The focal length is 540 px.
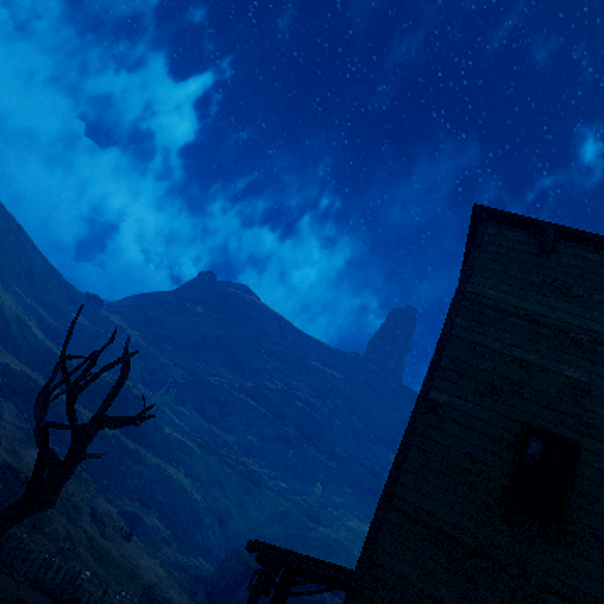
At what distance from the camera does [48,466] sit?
544 inches

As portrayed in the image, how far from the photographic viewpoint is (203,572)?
47.3 m

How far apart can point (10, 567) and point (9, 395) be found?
3140 cm

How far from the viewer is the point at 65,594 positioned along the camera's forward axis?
1555 centimetres

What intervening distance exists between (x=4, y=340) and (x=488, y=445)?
53.3 meters

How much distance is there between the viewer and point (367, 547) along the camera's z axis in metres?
9.07

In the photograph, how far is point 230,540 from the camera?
6268 centimetres

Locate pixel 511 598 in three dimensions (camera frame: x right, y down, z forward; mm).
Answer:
(2821, 3963, 8651)

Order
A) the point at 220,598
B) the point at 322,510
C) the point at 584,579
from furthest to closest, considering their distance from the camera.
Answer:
the point at 322,510
the point at 220,598
the point at 584,579

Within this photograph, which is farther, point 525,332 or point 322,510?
point 322,510

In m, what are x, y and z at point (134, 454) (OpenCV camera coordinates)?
(-16.22, 14.05, 53.26)

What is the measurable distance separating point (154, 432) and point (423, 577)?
60.8m

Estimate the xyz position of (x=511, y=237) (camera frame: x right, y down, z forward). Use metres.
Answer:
(4.19, -1.41, 11.41)

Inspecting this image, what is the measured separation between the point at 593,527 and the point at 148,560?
28600 millimetres

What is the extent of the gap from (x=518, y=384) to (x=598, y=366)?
135 cm

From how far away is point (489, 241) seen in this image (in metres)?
11.4

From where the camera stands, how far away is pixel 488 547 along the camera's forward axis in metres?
8.97

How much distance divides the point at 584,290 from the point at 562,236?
47.9 inches

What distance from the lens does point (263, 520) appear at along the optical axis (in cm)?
6784

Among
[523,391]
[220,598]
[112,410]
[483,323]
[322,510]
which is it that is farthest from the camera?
[322,510]

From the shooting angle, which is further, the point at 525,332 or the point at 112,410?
the point at 112,410

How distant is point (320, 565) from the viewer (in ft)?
38.8

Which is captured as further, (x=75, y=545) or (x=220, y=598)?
(x=220, y=598)
